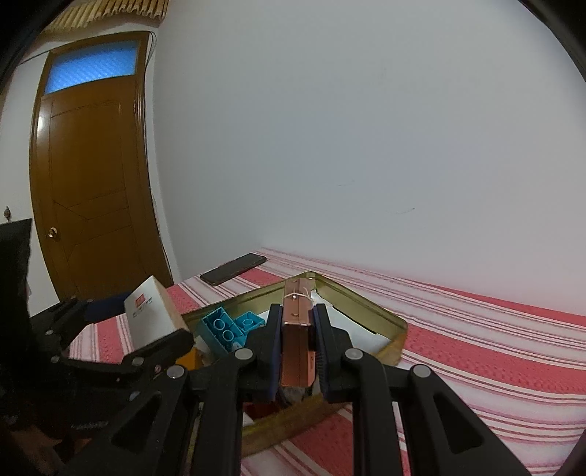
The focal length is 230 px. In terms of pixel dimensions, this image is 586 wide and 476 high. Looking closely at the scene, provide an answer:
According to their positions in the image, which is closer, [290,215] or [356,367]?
[356,367]

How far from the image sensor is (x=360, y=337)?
0.885 feet

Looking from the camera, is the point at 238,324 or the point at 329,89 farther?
the point at 329,89

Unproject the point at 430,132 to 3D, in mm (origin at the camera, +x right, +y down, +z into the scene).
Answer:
(221, -195, 281)

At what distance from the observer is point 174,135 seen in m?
0.915

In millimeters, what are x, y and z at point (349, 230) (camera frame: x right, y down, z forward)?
(116, -47, 465)

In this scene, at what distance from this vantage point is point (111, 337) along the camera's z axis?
293mm

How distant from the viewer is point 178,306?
39.4 centimetres

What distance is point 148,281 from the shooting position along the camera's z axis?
0.540 feet

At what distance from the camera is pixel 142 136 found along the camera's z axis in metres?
1.095

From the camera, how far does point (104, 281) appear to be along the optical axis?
109.7cm

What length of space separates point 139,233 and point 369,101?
1.483 metres

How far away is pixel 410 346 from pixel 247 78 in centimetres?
71.8

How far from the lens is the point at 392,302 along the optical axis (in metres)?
0.339

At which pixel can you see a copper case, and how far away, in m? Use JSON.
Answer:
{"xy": [297, 341], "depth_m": 0.103}

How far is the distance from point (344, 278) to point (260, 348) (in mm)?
375

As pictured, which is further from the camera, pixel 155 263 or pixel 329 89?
pixel 155 263
